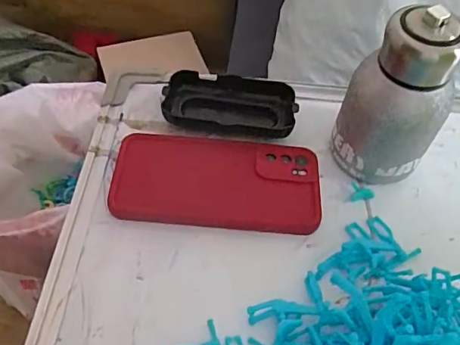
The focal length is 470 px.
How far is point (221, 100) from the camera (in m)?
0.39
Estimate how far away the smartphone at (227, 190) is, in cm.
37.0
